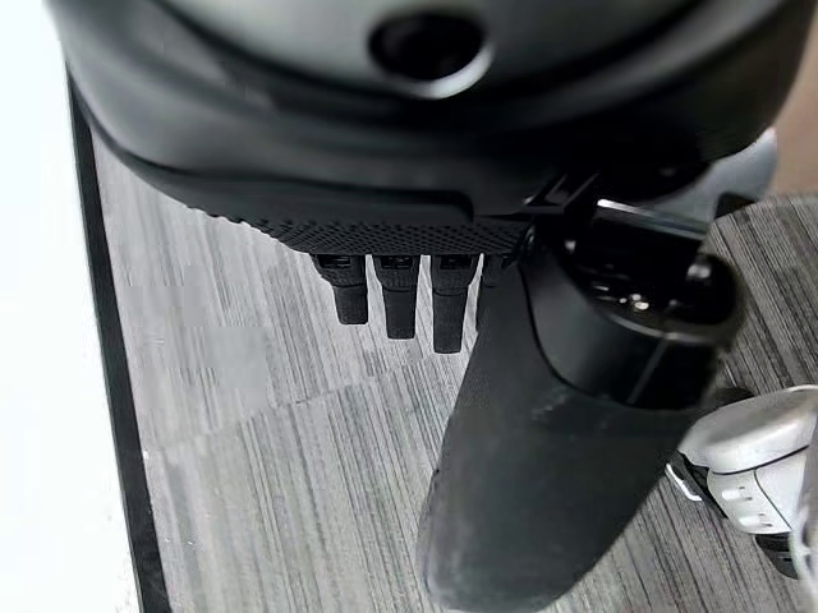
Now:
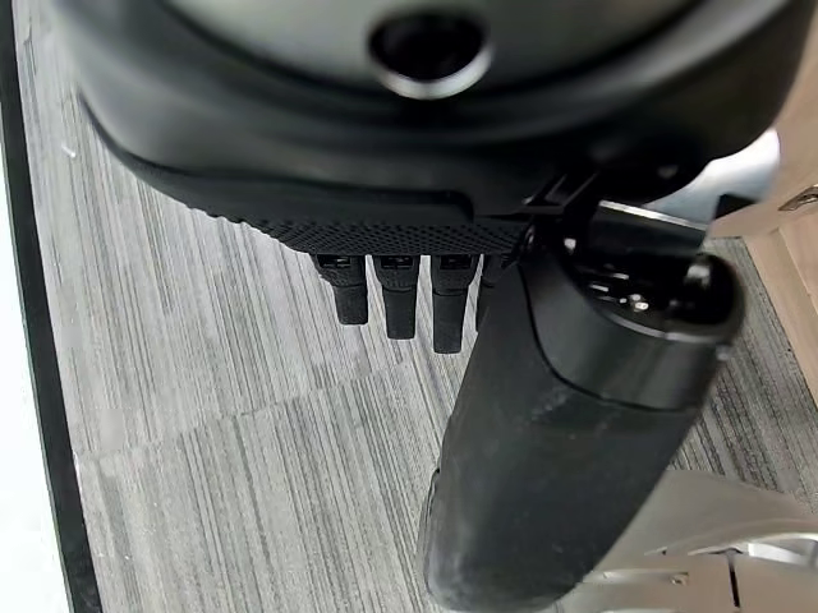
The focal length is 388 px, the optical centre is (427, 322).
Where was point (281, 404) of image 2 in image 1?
[334, 392]
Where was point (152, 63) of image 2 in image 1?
on the gripper
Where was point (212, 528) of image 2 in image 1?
[270, 514]
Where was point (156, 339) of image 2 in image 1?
[216, 333]
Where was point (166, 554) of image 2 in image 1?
[227, 540]
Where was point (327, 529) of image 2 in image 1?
[382, 516]
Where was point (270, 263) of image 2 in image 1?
hidden
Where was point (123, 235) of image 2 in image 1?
[184, 237]
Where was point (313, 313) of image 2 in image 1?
hidden
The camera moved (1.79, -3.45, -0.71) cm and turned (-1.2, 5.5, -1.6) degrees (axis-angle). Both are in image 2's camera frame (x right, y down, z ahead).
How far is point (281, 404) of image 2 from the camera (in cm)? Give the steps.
Same point in image 1: (334, 392)
Lens distortion: small
Without the rotation = (334, 392) rotated by (1.2, -5.5, 1.6) degrees = (292, 382)
Parallax in y = 382 - 404 = -22 px
Pixels from centre = 382 - 322 = 60 px
Depth = (focal length · move down - pixels from centre · move ahead) / parallax = (388 · (-3.45) - 60 · (-0.71)) / (-22) = (-1338.6 - (-42.6)) / (-22) = -1296 / (-22) = 58.9 cm
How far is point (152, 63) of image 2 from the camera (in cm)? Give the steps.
Same point in image 1: it moves with the camera, so can't triangulate
Estimated depth ≈ 4.3 cm
